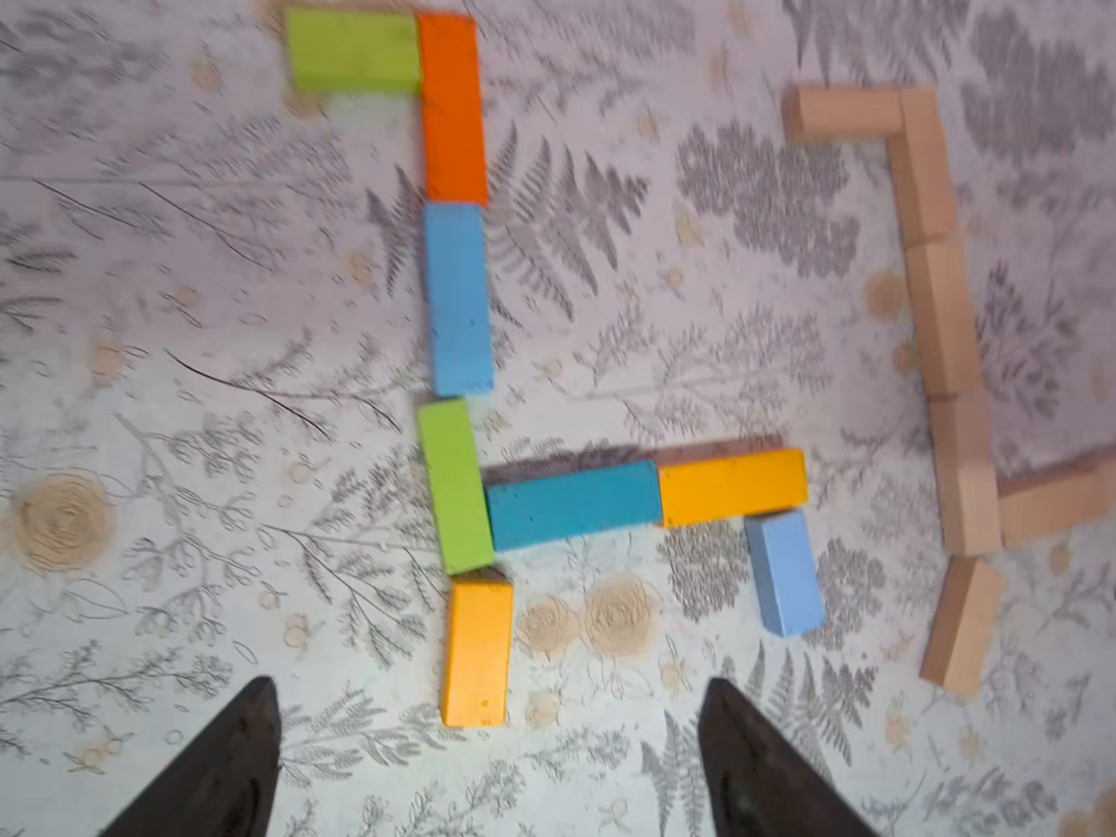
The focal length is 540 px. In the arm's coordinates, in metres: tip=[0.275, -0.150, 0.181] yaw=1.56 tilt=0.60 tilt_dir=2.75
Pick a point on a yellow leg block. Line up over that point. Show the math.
Yellow leg block: pixel (476, 656)
Spot straight below the gripper: (406, 536)
Error right in the picture ≈ 0.032 m
Error up in the picture ≈ -0.050 m
Picture right, in the arm's axes = (cos(yaw), sin(yaw)) = (cos(1.56), sin(1.56)) = (0.011, 1.000)
Picture up, in the arm's axes = (-sin(yaw), cos(yaw)) = (-1.000, 0.011)
Move = error right × picture right + error up × picture up = 0.032 × (0.011, 1.000) + (-0.050) × (-1.000, 0.011) = (0.050, 0.031) m
Goal = tip + move = (0.275, -0.150) + (0.050, 0.031) = (0.325, -0.119) m
Length of the move = √(0.050² + 0.031²) = 0.059 m
Lined up to begin with (within 0.02 m)? 0.059 ≥ 0.02, so no
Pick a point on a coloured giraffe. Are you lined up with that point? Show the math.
Coloured giraffe: pixel (573, 505)
Spot straight below the gripper: (406, 536)
Error right in the picture ≈ 0.079 m
Error up in the picture ≈ 0.013 m
Picture right, in the arm's axes = (cos(yaw), sin(yaw)) = (cos(1.56), sin(1.56)) = (0.011, 1.000)
Picture up, in the arm's axes = (-sin(yaw), cos(yaw)) = (-1.000, 0.011)
Move = error right × picture right + error up × picture up = 0.079 × (0.011, 1.000) + 0.013 × (-1.000, 0.011) = (-0.012, 0.079) m
Goal = tip + move = (0.275, -0.150) + (-0.012, 0.079) = (0.263, -0.071) m
Length of the move = √((-0.012)² + 0.079²) = 0.080 m
Lined up (within 0.02 m)? 0.080 ≥ 0.02, so no
